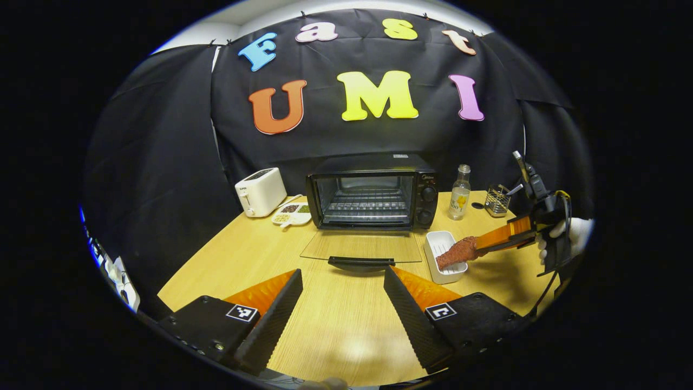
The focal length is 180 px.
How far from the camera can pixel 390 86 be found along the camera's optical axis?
585mm

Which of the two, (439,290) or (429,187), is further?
(429,187)

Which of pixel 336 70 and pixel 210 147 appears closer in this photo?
pixel 336 70

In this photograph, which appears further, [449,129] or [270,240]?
[449,129]

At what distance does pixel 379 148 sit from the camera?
2.307 ft

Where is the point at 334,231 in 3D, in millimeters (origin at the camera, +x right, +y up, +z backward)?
(-28, -104, -489)

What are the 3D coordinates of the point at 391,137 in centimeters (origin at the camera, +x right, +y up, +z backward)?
(20.1, 29.7, -67.8)

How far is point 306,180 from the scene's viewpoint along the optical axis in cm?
42.7

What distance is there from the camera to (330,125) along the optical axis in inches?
27.02

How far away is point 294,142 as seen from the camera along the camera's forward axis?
722mm

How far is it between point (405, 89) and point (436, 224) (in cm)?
64.6

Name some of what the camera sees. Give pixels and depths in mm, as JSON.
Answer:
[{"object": "divided snack tray", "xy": [292, 214], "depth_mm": 577}, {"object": "white toaster", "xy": [260, 191], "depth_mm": 570}, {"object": "black electric oven", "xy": [373, 192], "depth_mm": 602}, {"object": "door handle", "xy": [361, 261], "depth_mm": 312}, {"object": "wooden table", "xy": [335, 325], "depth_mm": 217}, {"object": "food", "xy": [459, 252], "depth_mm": 263}]

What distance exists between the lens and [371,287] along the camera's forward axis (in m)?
0.295

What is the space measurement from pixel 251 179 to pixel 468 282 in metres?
0.758

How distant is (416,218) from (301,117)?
2.159 ft

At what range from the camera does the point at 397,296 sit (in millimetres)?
105

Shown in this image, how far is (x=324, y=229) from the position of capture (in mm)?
492

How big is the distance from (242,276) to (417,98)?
0.953 meters
